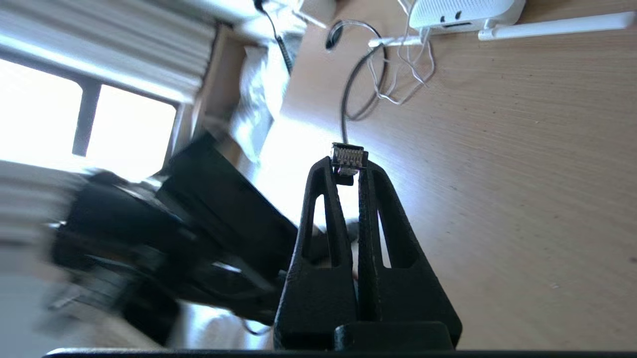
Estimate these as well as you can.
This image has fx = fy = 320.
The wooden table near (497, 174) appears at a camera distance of 38.7 centimeters.
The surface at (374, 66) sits 68.9 centimeters from the camera.
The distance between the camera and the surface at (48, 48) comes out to 184.0 centimeters.
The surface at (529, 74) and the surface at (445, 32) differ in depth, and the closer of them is the surface at (529, 74).
